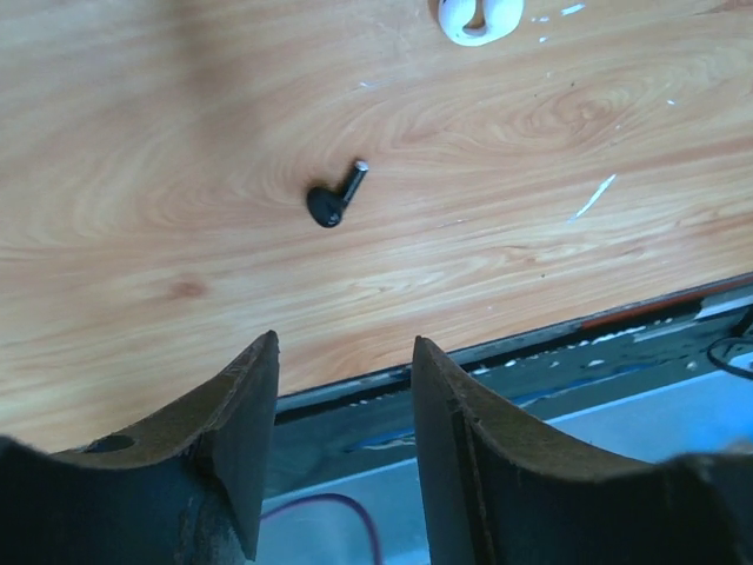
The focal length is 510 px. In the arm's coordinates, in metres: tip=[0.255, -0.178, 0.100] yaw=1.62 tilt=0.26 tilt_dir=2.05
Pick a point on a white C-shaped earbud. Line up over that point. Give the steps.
White C-shaped earbud: pixel (504, 24)
Spot straight below the gripper: (295, 178)
Gap right in the picture ≈ 0.072 m
Gap up in the picture ≈ 0.062 m
Picture right, in the arm's axes = (cos(yaw), sin(yaw)) = (cos(1.62), sin(1.62)) = (-0.049, 0.999)
Picture up, in the arm's axes = (-sin(yaw), cos(yaw)) = (-0.999, -0.049)
Move = gap right · picture right + gap up · picture up = 0.072 · (-0.049, 0.999) + 0.062 · (-0.999, -0.049) = (-0.065, 0.069) m
Goal = tip + move = (0.255, -0.178) + (-0.065, 0.069) = (0.190, -0.109) m
Length of the move = √((-0.065)² + 0.069²) = 0.095 m
Lined up before the move (within 0.02 m)? 0.095 ≥ 0.02, so no
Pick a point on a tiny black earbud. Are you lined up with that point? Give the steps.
Tiny black earbud: pixel (327, 203)
Spot straight below the gripper: (295, 178)
Gap right in the picture ≈ 0.012 m
Gap up in the picture ≈ -0.011 m
Picture right, in the arm's axes = (cos(yaw), sin(yaw)) = (cos(1.62), sin(1.62)) = (-0.049, 0.999)
Picture up, in the arm's axes = (-sin(yaw), cos(yaw)) = (-0.999, -0.049)
Move = gap right · picture right + gap up · picture up = 0.012 · (-0.049, 0.999) + (-0.011) · (-0.999, -0.049) = (0.010, 0.013) m
Goal = tip + move = (0.255, -0.178) + (0.010, 0.013) = (0.265, -0.165) m
Length of the move = √(0.010² + 0.013²) = 0.016 m
Lined up (within 0.02 m)? 0.016 < 0.02, so yes
